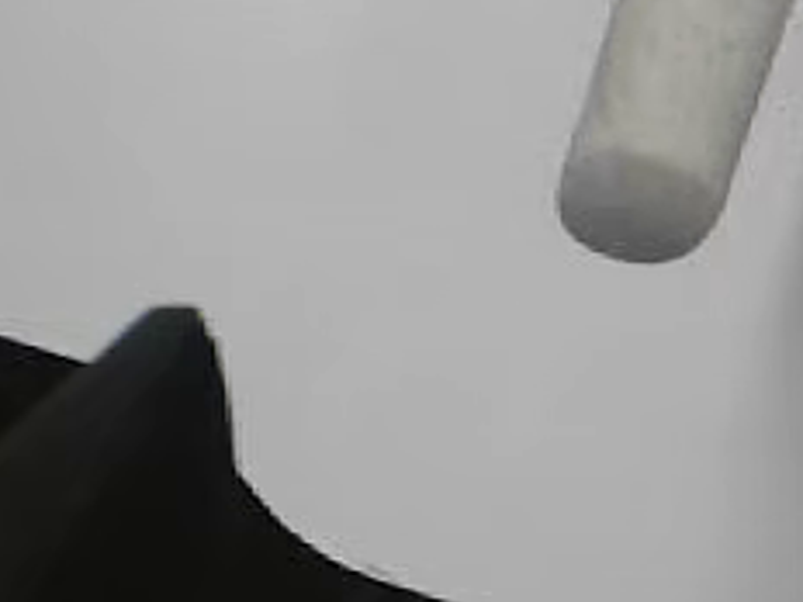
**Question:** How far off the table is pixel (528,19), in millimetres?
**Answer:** 0 mm

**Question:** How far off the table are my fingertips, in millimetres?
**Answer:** 213 mm

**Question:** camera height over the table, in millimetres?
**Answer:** 331 mm

